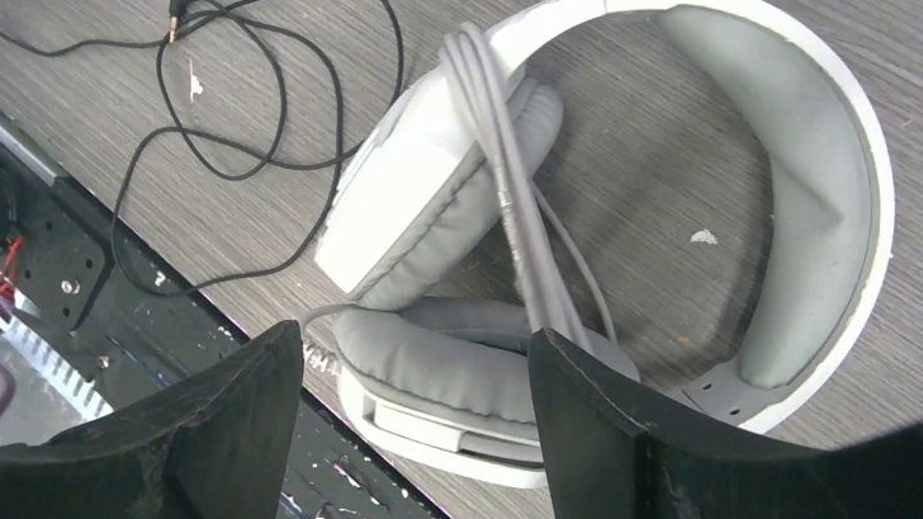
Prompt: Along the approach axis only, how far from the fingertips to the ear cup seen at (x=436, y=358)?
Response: About 11 millimetres.

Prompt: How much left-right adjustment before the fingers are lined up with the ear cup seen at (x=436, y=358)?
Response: Right by 7 millimetres.

